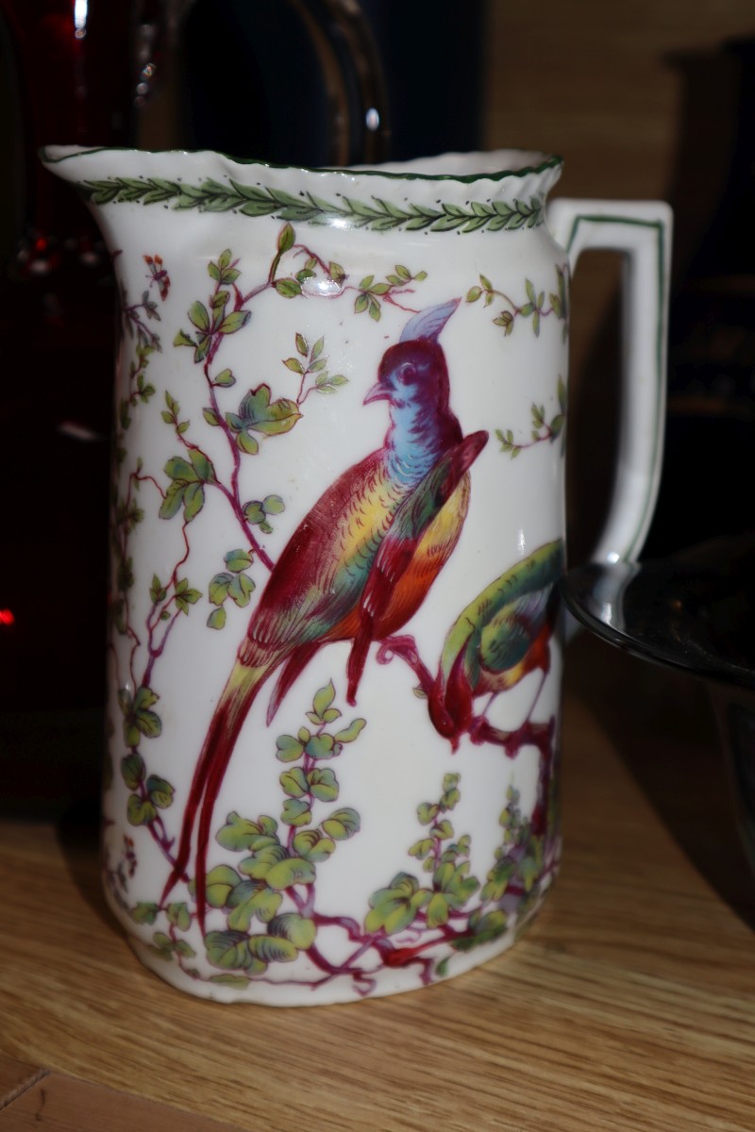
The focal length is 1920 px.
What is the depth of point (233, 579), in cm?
38.2
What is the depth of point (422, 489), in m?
0.38
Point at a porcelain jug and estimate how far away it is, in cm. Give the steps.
Pixel: (343, 555)
Endpoints: (310, 1003), (384, 168)
Size in the image = sqrt((384 - 310)**2 + (1003 - 168)**2) = 838 px
True size ~ 17.0 cm
Distance from the camera = focal length * true size / size in the image = 1920 * 17.0 / 838 = 38.9 cm
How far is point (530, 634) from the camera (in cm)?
41.0
